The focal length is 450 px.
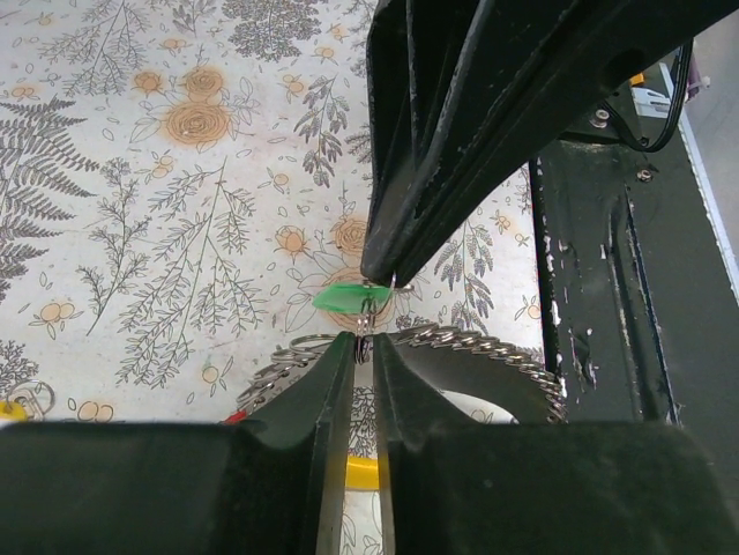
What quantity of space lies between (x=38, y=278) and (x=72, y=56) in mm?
186

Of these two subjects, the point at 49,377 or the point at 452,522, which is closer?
the point at 452,522

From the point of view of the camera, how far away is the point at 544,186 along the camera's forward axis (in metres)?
0.307

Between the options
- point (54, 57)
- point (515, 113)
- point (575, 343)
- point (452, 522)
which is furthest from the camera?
point (54, 57)

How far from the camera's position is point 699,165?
12.95 inches

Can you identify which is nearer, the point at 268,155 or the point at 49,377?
the point at 49,377

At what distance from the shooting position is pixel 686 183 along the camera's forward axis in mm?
316

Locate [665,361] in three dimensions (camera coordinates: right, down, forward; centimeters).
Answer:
(16.6, 4.4, 25.2)

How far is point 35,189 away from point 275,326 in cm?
17.4

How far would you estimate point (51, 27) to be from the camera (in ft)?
1.107

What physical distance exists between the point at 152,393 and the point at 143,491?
0.704ft

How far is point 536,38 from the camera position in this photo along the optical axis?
0.294 feet

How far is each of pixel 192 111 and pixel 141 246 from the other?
4.40 inches

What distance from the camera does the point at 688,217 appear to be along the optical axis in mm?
301

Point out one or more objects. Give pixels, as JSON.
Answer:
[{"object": "green key", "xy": [350, 298]}]

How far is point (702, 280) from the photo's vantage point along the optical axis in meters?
0.279

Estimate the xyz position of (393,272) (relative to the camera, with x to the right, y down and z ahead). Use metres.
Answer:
(0.006, -0.003, 0.130)

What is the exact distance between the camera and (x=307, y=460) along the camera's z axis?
0.044 meters
